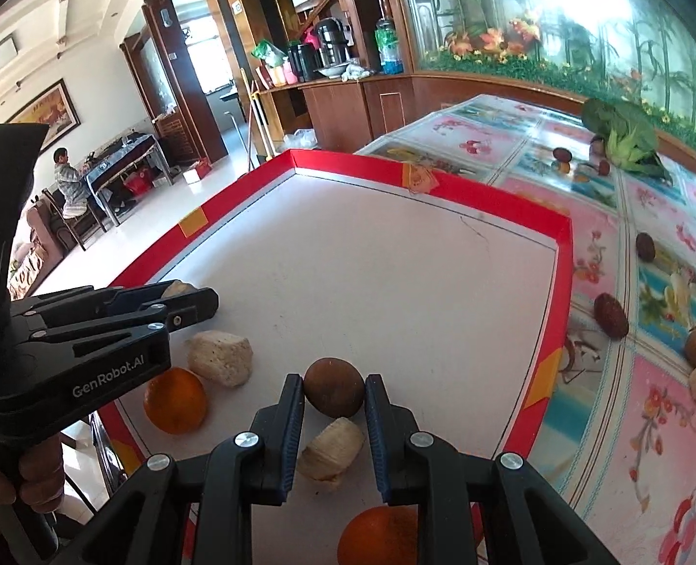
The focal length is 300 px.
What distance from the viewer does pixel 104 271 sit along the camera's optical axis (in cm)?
190.0

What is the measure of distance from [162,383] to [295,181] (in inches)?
8.84

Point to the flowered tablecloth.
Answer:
(629, 438)

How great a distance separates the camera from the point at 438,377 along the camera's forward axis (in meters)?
0.128

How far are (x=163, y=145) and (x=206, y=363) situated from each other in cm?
432.5

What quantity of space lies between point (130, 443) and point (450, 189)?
0.261 meters

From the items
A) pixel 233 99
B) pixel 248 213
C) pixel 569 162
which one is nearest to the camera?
pixel 248 213

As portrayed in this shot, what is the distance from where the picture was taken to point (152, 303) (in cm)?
12.7

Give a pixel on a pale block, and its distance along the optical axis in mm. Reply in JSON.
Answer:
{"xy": [220, 357], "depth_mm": 120}

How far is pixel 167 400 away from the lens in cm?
10.5

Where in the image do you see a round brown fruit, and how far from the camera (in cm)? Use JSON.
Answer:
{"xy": [335, 386], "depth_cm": 11.1}

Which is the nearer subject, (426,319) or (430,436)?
(430,436)

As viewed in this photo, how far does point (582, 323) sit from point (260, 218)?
0.249m

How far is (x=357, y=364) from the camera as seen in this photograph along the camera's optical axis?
139 mm

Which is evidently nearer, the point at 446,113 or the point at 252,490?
the point at 252,490

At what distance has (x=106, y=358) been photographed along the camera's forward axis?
2.82 inches

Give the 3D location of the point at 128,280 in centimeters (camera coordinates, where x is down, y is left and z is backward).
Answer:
(-0.5, 16.9, -18.7)

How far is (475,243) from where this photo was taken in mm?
188

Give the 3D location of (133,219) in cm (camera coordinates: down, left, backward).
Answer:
(-71.8, 223.7, -252.7)

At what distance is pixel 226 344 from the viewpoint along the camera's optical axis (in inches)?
4.90
